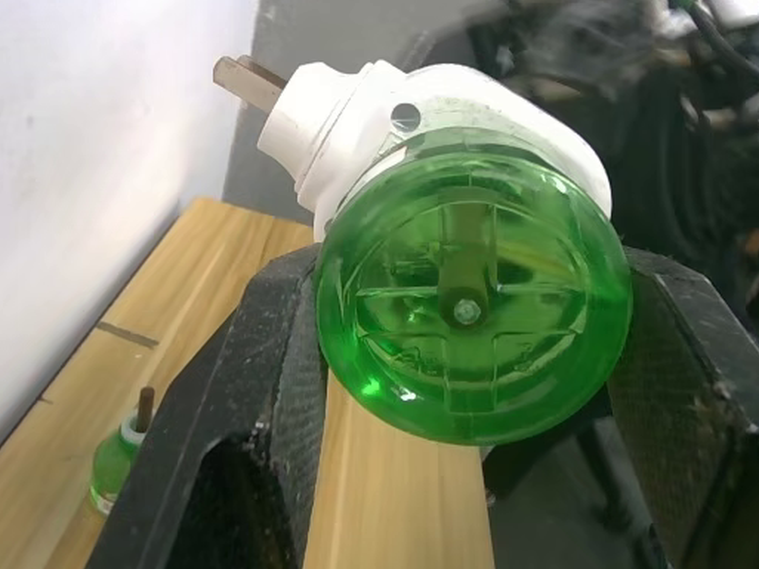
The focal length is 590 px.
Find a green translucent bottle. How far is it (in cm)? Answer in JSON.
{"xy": [475, 281], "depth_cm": 8.2}
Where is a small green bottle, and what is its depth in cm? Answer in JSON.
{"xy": [116, 452], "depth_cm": 29.4}
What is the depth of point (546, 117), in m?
0.115
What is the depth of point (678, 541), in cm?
6.7
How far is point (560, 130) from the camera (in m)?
0.112
